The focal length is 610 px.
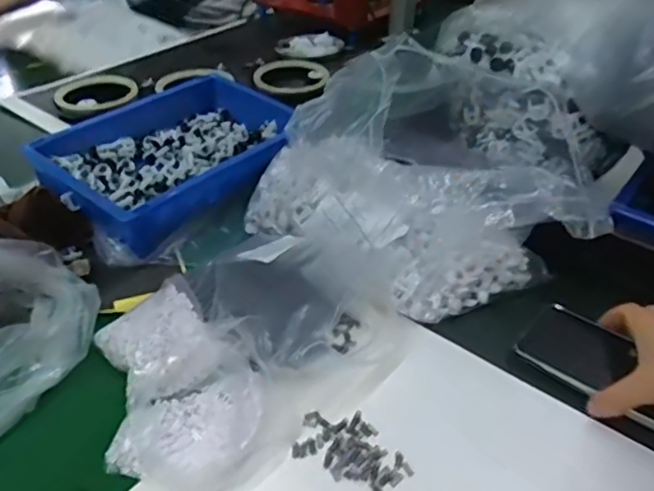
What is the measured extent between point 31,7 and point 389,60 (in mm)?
1263

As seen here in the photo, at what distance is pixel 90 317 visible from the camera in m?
0.541

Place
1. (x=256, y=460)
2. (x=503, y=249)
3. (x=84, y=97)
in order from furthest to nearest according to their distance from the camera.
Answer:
(x=84, y=97) → (x=503, y=249) → (x=256, y=460)

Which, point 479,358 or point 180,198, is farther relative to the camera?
point 180,198

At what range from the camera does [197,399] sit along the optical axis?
1.670ft

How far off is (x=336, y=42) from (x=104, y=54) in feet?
1.859

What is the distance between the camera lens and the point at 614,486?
1.509ft

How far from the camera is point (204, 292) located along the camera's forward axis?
0.562 metres

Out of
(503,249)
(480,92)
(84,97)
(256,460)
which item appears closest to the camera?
(256,460)

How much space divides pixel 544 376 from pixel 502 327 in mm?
67

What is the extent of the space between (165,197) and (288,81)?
1.387 ft

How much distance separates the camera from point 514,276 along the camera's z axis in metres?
0.606

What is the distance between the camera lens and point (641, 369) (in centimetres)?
47.4

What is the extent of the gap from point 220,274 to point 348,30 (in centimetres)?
78.0

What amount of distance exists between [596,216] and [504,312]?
4.84 inches

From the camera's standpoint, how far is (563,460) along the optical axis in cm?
47.9

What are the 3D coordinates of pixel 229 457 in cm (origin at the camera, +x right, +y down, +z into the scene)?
(-7.3, 15.8, 45.2)

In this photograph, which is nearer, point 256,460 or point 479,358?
point 256,460

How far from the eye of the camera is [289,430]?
0.473 m

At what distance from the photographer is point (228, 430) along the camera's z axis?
0.475 metres

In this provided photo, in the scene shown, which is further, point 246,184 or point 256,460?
point 246,184

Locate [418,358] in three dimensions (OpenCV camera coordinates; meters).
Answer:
(0.083, 0.103, 0.550)

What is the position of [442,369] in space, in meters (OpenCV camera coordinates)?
(0.104, 0.111, 0.544)
